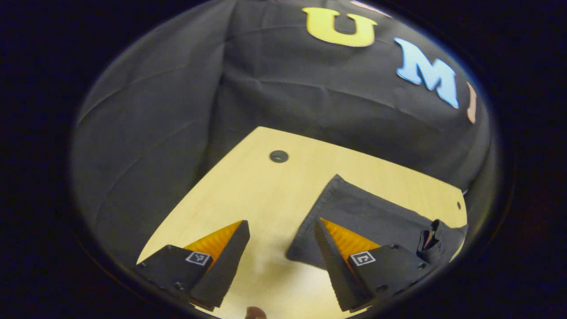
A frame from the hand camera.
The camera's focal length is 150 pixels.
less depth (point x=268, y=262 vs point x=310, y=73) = Point x=268, y=262
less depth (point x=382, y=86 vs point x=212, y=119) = Point x=382, y=86
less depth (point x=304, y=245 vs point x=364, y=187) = Point x=304, y=245
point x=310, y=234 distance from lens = 9.1 inches
